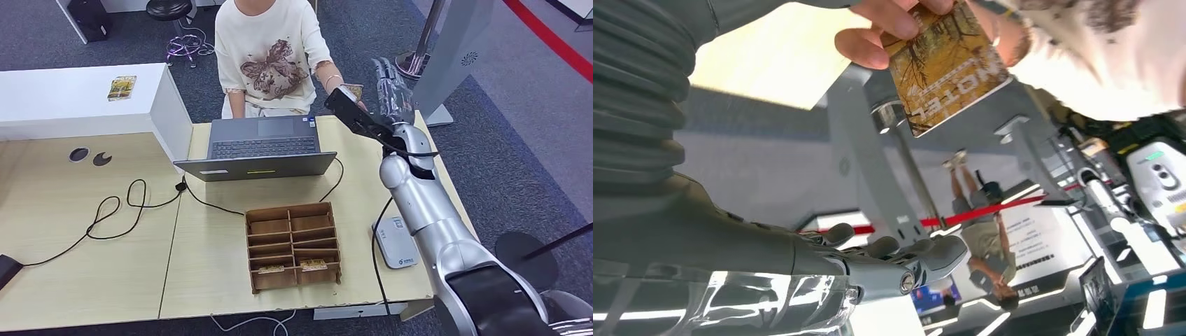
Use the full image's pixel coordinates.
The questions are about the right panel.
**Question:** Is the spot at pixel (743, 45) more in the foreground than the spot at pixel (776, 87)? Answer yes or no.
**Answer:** yes

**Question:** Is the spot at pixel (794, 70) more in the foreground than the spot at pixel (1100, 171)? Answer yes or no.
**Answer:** yes

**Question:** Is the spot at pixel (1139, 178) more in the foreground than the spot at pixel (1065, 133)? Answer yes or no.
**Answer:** yes

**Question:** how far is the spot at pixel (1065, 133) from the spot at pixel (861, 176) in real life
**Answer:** approximately 1.36 m

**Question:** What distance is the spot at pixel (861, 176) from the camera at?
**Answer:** approximately 1.36 m

